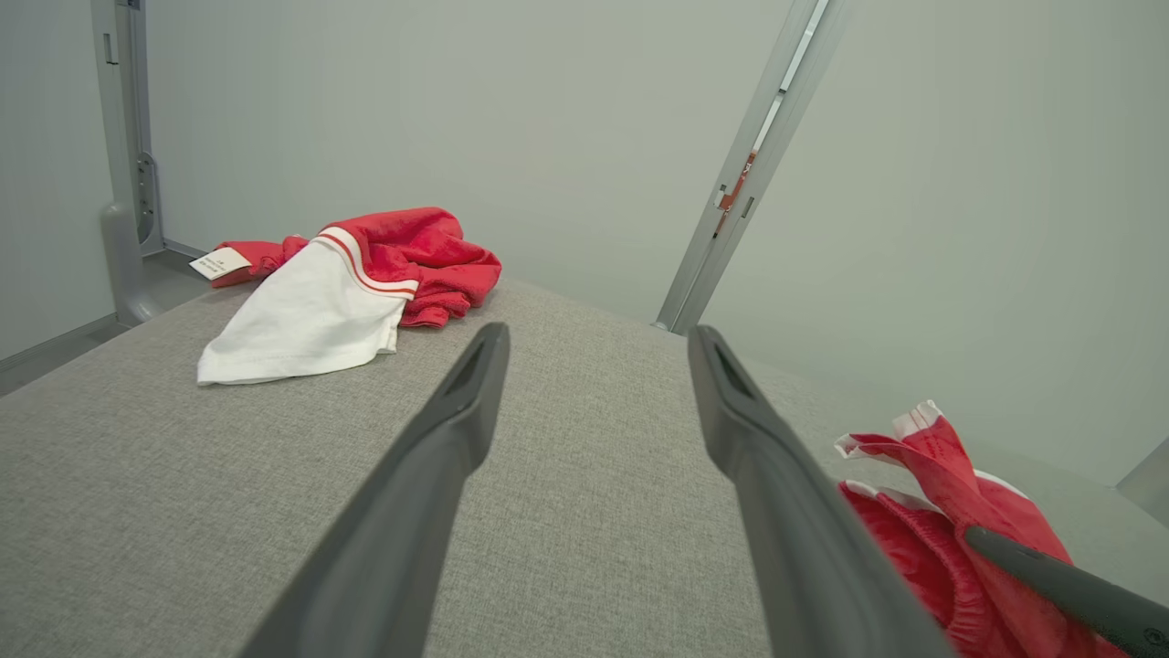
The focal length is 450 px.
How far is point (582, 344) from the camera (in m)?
0.400
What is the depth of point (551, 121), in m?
0.699
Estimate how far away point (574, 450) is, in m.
0.285
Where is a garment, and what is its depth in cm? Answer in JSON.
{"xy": [387, 270], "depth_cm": 34.1}
